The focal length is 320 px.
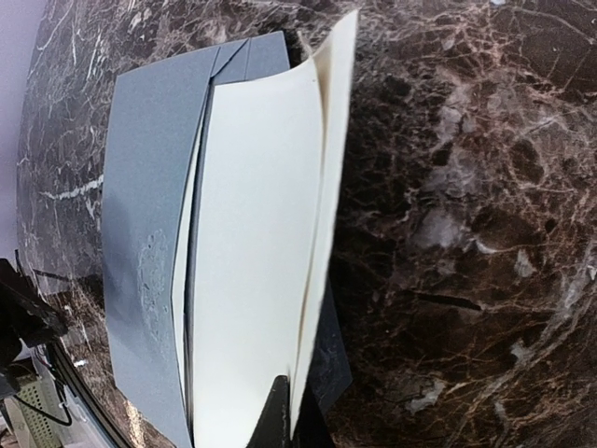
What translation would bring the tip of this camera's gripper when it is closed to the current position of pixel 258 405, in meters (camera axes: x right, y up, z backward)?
(-0.012, -0.018, -0.017)

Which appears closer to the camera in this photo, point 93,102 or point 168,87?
point 168,87

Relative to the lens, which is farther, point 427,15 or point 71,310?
point 71,310

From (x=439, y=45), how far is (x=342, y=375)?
0.332 ft

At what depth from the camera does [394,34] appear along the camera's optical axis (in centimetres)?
7.6

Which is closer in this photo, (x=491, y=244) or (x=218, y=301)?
(x=491, y=244)

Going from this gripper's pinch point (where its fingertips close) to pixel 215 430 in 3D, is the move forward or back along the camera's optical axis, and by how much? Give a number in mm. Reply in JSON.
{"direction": "forward", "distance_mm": 38}

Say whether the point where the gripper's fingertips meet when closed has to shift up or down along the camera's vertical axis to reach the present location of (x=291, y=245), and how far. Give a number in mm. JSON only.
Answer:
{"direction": "up", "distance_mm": 46}

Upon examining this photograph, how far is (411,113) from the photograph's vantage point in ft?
0.25

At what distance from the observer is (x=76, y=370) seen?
280mm

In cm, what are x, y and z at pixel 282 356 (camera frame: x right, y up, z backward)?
(-0.3, -4.3, -10.0)

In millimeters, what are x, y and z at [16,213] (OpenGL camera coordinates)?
(-563, 23, -491)

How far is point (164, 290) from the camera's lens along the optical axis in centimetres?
14.1

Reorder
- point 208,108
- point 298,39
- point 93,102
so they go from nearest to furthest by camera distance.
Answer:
point 298,39 → point 208,108 → point 93,102

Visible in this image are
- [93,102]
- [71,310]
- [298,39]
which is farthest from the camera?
[71,310]

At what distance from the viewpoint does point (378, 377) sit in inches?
3.42

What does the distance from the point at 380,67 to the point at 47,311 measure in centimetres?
19.7

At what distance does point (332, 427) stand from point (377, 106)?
0.11 meters

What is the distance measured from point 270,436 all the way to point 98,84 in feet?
0.77

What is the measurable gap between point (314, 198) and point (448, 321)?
0.166ft

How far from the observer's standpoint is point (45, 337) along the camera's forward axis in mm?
153

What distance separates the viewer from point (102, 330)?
0.21 metres

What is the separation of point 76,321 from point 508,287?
12.85 inches

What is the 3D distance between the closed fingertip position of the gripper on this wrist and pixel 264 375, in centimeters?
1.7

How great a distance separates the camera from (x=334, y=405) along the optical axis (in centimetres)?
9.6

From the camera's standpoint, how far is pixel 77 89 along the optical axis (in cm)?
21.4

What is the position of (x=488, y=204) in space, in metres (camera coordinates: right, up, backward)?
(0.048, 0.005, -0.068)
